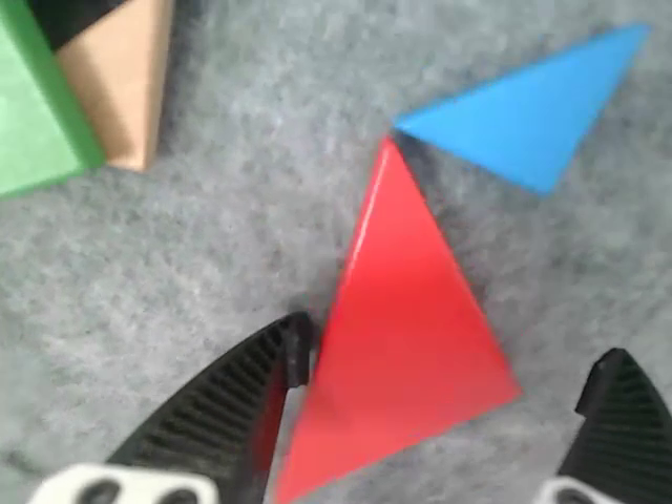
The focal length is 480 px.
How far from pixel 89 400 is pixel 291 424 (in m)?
0.053

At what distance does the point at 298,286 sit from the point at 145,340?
0.041 meters

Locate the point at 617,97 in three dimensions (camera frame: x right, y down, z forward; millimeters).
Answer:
(60, -31, 100)

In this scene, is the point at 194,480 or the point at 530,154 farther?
the point at 530,154

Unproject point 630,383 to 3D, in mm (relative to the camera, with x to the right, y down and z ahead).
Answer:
(60, 28, 96)

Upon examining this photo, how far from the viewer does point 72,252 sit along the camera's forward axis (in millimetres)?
109

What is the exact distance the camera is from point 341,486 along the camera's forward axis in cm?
13.7

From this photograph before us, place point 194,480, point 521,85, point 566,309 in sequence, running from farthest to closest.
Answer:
point 566,309 → point 521,85 → point 194,480

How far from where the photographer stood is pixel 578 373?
4.92 inches

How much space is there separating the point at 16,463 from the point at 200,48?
0.398ft

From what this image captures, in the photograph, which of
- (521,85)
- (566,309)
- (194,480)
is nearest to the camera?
(194,480)

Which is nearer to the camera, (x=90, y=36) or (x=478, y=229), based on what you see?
(x=90, y=36)

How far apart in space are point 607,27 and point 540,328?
0.225ft

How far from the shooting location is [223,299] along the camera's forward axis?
4.49 inches

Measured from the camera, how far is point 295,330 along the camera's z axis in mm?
108

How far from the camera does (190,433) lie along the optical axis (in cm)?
8.4

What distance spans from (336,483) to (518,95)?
0.112m

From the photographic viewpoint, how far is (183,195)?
105 millimetres

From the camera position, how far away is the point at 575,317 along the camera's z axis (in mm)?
119

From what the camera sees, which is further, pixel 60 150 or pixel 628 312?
pixel 628 312

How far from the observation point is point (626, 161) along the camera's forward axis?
0.345 feet

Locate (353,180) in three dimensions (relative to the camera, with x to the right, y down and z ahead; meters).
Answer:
(0.005, -0.014, 0.104)

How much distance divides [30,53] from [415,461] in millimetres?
130
